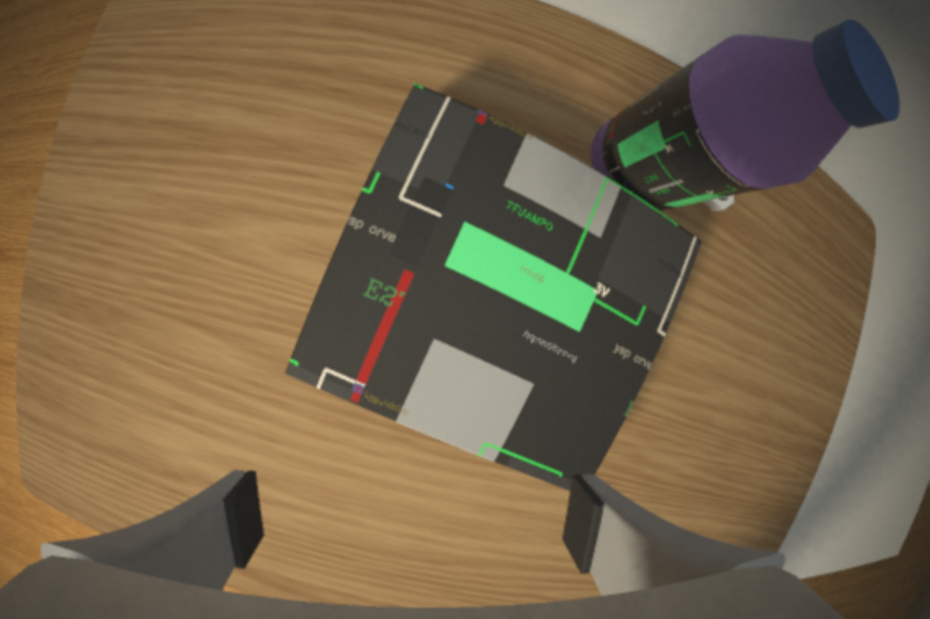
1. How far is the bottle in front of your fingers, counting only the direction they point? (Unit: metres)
0.018 m.
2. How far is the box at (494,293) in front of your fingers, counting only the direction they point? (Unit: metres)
0.096 m.
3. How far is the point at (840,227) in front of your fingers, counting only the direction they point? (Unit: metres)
0.137 m.
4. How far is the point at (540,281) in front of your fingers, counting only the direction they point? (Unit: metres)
0.096 m.
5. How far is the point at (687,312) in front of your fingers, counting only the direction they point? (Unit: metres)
0.135 m.
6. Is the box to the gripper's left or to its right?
Right.
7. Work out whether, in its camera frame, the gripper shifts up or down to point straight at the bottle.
Up.
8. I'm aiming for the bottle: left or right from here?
Right.
